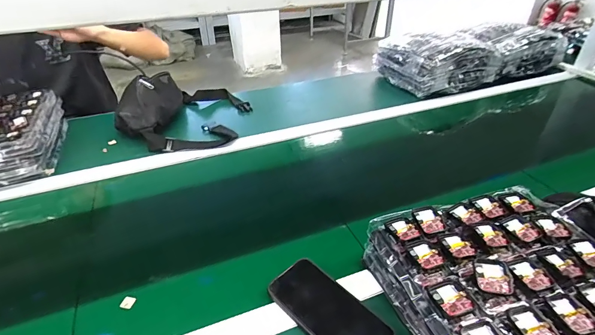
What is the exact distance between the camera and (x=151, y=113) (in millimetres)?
791

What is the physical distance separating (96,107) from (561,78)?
1.56 meters

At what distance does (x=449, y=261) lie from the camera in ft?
1.35

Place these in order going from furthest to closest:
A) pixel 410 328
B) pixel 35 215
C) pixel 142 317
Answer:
pixel 35 215, pixel 142 317, pixel 410 328

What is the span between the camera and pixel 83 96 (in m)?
1.11

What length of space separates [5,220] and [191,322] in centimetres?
50.1

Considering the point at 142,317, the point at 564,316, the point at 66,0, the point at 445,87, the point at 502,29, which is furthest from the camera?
the point at 502,29

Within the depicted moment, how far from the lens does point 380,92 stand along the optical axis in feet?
3.85

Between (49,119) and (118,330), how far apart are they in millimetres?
571

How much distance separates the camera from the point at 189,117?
1.00 m

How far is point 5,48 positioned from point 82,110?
0.25 meters

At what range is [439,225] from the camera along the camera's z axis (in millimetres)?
461

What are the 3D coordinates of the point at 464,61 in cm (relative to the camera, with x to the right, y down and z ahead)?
(47.4, -30.1, 97.0)

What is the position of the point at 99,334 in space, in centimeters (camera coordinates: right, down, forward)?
(-24.8, 20.9, 42.7)

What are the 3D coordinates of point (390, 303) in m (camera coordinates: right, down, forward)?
(0.119, 0.175, 0.437)

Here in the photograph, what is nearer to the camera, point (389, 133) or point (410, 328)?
point (410, 328)

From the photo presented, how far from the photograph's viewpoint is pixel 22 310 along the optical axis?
43.38 inches

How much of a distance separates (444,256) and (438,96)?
0.71m

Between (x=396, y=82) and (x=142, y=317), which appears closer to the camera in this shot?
(x=142, y=317)

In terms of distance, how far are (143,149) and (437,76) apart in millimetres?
800

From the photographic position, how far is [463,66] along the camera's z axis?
0.98m

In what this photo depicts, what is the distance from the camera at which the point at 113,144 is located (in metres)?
0.81

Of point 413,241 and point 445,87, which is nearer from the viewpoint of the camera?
point 413,241
